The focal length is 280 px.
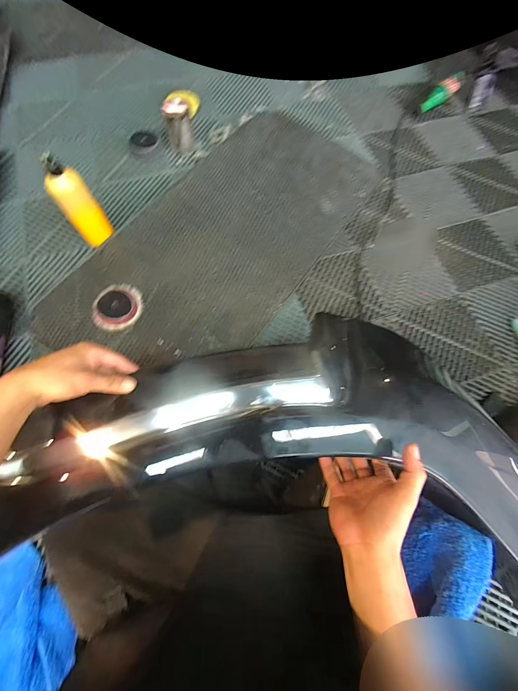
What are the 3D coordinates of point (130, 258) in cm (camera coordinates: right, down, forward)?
(-30.9, -21.0, 67.5)

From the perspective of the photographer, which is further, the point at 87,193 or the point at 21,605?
the point at 87,193

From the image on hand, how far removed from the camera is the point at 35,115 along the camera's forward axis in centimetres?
83.0

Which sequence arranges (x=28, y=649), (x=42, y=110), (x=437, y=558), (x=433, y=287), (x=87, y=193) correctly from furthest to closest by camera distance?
(x=42, y=110) → (x=433, y=287) → (x=87, y=193) → (x=28, y=649) → (x=437, y=558)

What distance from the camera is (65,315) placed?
610 mm

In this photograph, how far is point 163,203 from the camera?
0.73 metres

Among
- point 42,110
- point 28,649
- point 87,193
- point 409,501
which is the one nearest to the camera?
point 409,501

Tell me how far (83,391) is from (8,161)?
82.4 centimetres

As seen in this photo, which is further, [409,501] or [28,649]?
[28,649]

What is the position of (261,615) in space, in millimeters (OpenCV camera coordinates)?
(3, 325, 336)

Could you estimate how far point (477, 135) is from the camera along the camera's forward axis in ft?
2.93

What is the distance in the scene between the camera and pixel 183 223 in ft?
2.33

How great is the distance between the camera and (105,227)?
0.67 metres

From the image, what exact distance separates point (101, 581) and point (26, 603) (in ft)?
0.68

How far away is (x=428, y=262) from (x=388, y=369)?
477 mm

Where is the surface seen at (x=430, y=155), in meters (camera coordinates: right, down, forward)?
(0.521, -0.576, 0.849)

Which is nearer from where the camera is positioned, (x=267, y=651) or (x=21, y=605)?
(x=267, y=651)

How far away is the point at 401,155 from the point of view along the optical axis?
849 millimetres

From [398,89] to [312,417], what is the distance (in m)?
1.19

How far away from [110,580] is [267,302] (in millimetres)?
543

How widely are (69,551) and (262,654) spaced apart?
11.01 inches

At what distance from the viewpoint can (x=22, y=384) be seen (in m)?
0.32

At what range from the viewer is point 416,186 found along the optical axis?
796 mm
